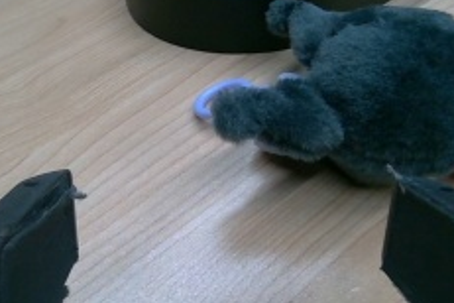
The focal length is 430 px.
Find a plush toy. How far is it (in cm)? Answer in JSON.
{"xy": [384, 111], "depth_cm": 13.0}
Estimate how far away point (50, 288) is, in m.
0.08
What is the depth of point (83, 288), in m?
0.14
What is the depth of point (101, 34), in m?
0.24
